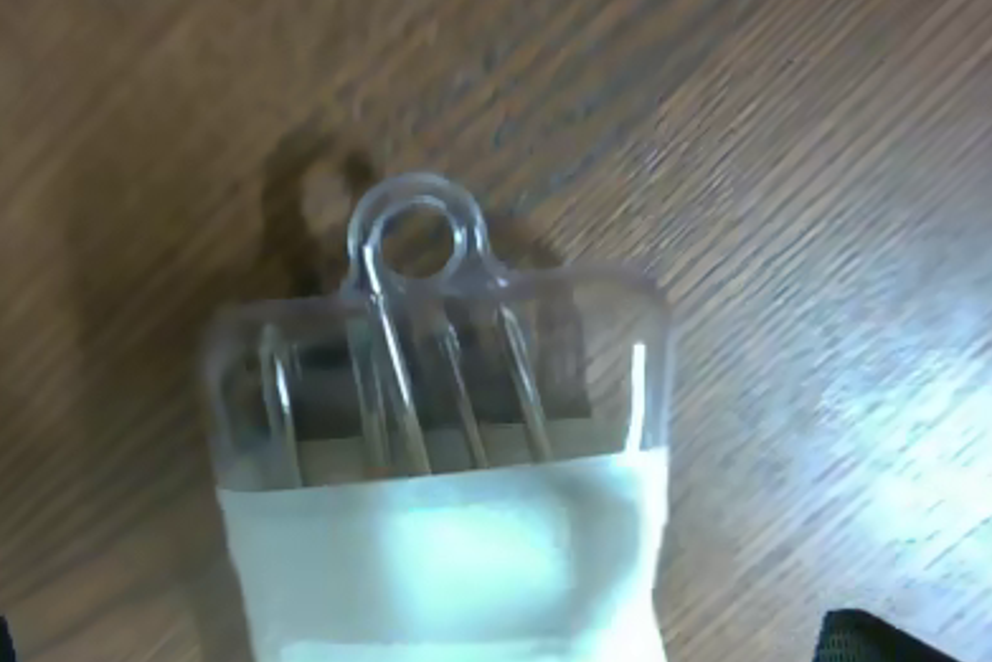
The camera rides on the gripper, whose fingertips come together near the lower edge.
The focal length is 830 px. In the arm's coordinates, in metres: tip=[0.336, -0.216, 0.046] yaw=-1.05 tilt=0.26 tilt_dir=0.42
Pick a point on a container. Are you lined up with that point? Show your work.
Container: pixel (440, 404)
Spot straight below the gripper: (396, 571)
Error right in the picture ≈ 0.009 m
Error up in the picture ≈ 0.017 m
Picture right, in the arm's axes = (cos(yaw), sin(yaw)) = (cos(-1.05), sin(-1.05)) = (0.498, -0.867)
Picture up, in the arm's axes = (-sin(yaw), cos(yaw)) = (0.867, 0.498)
Move = error right × picture right + error up × picture up = 0.009 × (0.498, -0.867) + 0.017 × (0.867, 0.498) = (0.019, 0.001) m
Goal = tip + move = (0.336, -0.216) + (0.019, 0.001) = (0.355, -0.215) m
Length of the move = √(0.019² + 0.001²) = 0.019 m
Lined up (within 0.02 m)? 0.019 < 0.02, so yes
